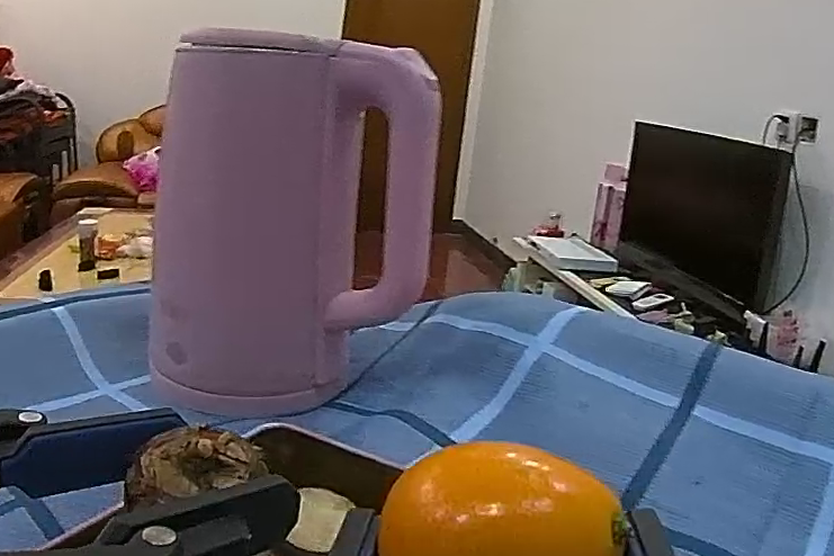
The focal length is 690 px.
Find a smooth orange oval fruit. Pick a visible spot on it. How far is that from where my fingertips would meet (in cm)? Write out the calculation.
Where the fingertips would meet: pixel (502, 541), depth ≈ 12.9 cm
Smooth orange oval fruit: pixel (502, 541), depth ≈ 9.9 cm
Ahead = object depth - fingertip depth = 9.9 - 12.9 = -3.0 cm
Right of the fingertips ≈ 0.0 cm
Down from the fingertips ≈ -0.8 cm
Distance = √(ahead² + right² + down²) = √((-3.0)² + 0.0² + (-0.8)²) = 3.1 cm
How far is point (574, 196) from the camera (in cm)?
309.2
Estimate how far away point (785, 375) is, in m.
0.420
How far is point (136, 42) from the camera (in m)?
3.569
